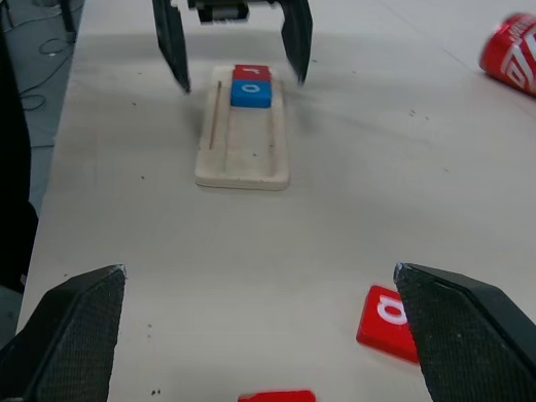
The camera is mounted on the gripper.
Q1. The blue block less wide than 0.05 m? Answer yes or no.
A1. Yes.

